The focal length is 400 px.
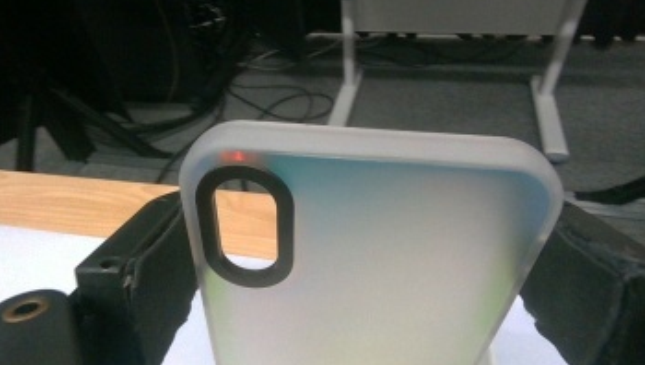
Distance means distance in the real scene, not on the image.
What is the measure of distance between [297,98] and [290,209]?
1.689 m

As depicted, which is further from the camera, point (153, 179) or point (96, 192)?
point (153, 179)

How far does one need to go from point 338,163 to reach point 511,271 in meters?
0.041

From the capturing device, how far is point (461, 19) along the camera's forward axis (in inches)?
57.07

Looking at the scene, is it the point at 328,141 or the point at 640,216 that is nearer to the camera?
the point at 328,141

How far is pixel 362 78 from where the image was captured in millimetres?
1799

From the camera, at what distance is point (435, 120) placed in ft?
5.084

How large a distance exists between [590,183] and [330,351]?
146.7cm

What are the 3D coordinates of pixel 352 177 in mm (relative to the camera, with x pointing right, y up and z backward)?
(5, 1, -67)

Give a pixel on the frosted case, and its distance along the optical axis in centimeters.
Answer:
[365, 282], 7.9 centimeters

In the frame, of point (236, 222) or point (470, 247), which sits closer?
point (470, 247)

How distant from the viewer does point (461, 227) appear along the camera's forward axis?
7.2 cm

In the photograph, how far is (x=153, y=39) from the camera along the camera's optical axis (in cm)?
137.8

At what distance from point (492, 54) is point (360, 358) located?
203.8 centimetres

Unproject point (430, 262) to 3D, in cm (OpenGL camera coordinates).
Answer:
(2.1, -1.5, -7.7)

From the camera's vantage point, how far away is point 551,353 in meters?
0.287

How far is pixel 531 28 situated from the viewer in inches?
56.27

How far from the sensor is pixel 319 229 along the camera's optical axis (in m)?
0.073
